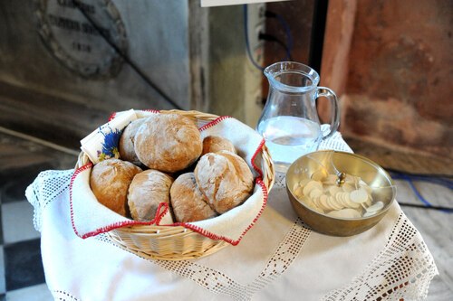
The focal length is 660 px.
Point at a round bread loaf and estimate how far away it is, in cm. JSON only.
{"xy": [168, 142], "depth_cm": 92.6}
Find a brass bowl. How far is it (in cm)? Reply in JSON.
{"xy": [348, 168], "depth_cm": 101.2}
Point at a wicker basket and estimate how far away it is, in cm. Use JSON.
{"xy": [178, 235], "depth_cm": 83.4}
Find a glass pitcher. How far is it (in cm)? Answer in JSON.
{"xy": [293, 113], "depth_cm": 108.0}
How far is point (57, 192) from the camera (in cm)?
102.2
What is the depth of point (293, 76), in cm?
107.6
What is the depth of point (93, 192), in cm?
90.3
